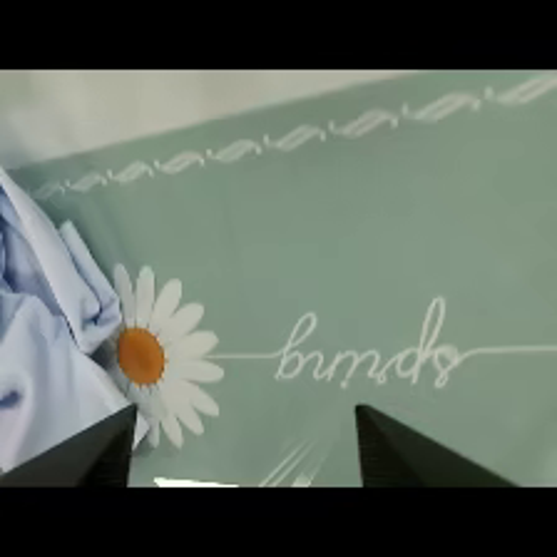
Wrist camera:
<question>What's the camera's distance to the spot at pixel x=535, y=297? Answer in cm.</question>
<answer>25.3 centimetres</answer>
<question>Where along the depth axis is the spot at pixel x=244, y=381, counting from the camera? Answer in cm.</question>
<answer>33.7 centimetres</answer>
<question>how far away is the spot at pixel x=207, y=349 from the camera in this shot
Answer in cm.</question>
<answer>34.3 centimetres</answer>
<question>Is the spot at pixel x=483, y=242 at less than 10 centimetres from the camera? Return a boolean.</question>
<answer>False</answer>
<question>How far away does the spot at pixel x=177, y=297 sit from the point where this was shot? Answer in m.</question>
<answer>0.346 metres</answer>
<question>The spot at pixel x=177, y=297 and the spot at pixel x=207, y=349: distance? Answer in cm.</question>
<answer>3.7 centimetres</answer>
